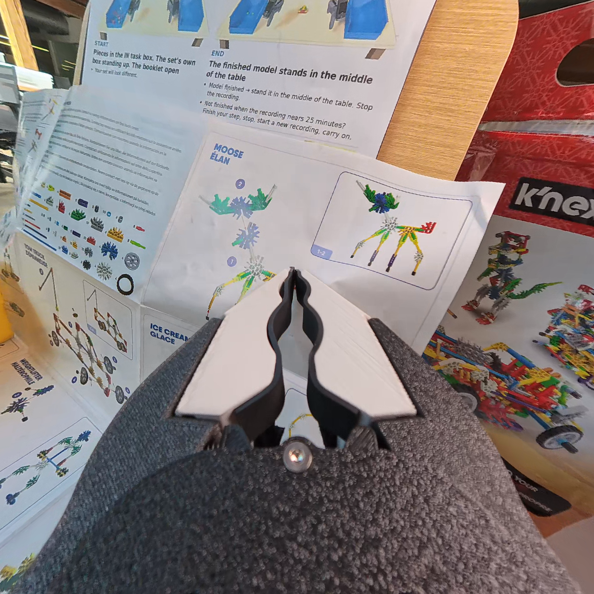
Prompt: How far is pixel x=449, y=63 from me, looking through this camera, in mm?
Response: That's 131 mm.

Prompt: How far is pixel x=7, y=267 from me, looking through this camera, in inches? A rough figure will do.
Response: I'd say 11 in.

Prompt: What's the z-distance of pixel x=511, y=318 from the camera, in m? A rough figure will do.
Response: 0.19 m, roughly.

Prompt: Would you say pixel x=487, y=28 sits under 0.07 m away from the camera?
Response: no

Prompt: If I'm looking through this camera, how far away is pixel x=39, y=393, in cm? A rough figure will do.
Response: About 26 cm.

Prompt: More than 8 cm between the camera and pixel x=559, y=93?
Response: yes

